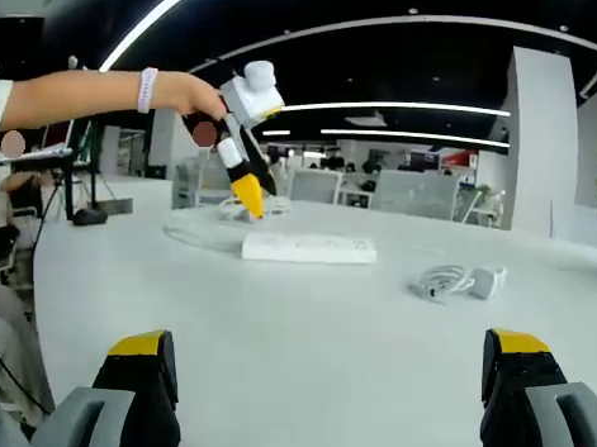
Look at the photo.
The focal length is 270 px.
| pixel (444, 98) depth estimate | 328cm |
| pixel (396, 289) vs pixel (313, 318) closest | pixel (313, 318) |
| viewer distance to pixel (444, 199) | 114cm |
| pixel (425, 128) depth from viewpoint | 399cm |
| depth to pixel (265, 115) | 34cm |
| pixel (265, 115) ↔ pixel (425, 128) distance | 451cm |
